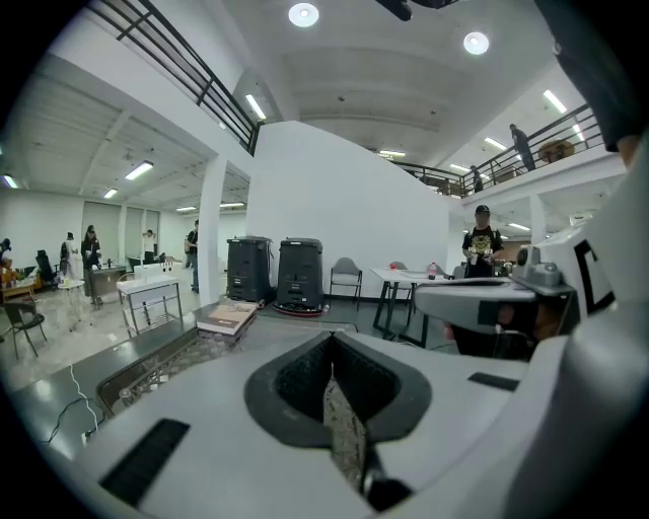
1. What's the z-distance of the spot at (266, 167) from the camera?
2.64 m
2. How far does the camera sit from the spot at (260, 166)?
2.65 m
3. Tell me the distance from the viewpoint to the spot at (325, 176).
2.57 m
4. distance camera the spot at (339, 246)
2.64 m
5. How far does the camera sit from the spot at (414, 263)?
2.59 m
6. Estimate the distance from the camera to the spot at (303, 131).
2.53 m
